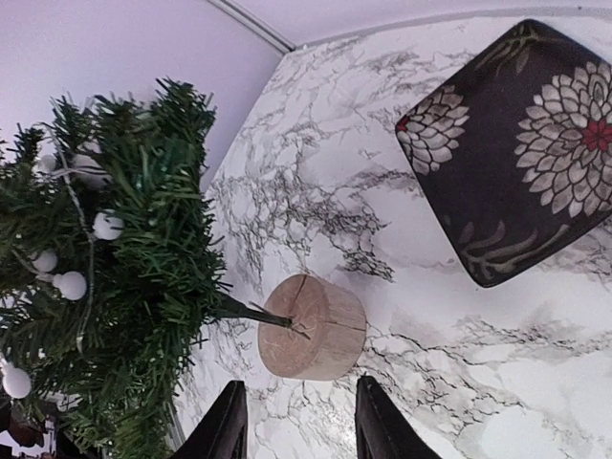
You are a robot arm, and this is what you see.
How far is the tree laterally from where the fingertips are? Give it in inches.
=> 3.7 to the left
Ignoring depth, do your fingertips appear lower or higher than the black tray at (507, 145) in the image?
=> Lower.
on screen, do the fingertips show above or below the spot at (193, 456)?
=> Above.
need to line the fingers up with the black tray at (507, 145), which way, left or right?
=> right
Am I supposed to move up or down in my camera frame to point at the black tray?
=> up
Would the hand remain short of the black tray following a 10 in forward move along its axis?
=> Nope.
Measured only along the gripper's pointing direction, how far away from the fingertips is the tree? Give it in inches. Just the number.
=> 3.5
